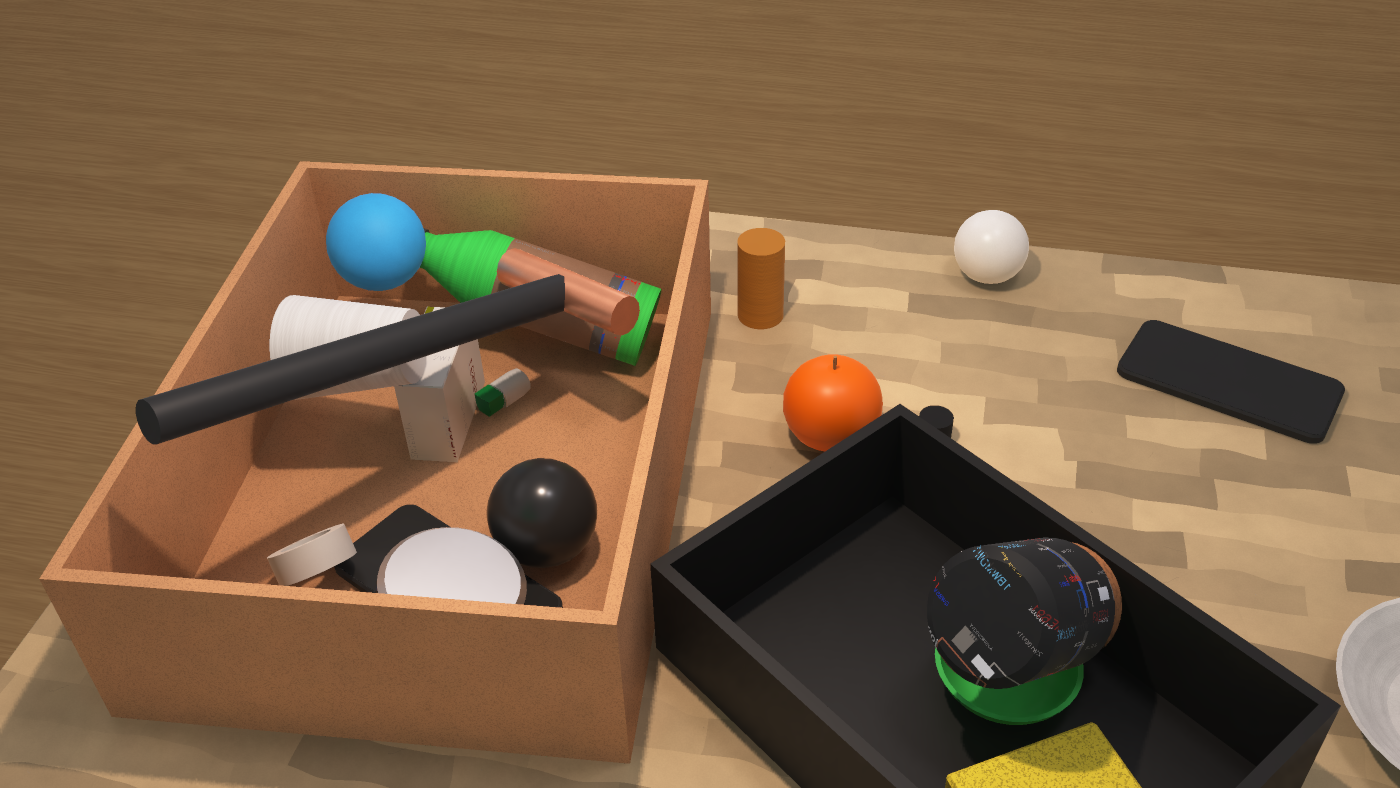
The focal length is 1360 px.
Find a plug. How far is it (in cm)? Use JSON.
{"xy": [502, 392], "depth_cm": 95.1}
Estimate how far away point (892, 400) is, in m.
0.965
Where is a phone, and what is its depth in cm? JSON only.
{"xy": [1232, 380], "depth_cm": 96.1}
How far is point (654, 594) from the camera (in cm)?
77.2
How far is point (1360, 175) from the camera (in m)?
2.485
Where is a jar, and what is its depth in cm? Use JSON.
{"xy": [1022, 610], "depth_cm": 67.6}
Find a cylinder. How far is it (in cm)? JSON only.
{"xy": [761, 278], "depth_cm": 99.6}
